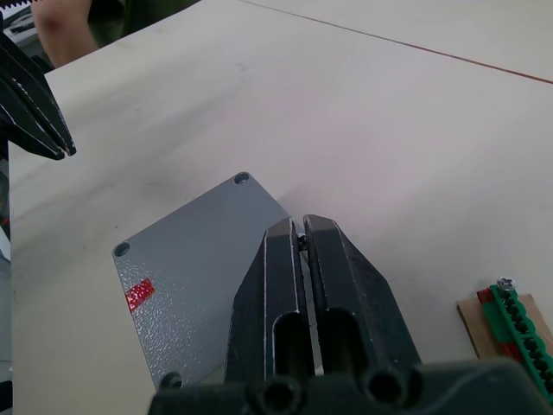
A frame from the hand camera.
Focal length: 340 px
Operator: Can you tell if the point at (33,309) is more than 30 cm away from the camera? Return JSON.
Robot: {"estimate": false}
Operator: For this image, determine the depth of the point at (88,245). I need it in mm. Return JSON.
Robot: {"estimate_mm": 212}
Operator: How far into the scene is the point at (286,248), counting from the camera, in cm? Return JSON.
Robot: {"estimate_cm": 8.0}
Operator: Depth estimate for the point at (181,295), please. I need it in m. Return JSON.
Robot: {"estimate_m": 0.121}
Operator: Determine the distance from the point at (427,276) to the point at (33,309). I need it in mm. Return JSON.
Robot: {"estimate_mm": 211}
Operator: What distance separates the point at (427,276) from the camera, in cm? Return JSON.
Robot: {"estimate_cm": 15.4}
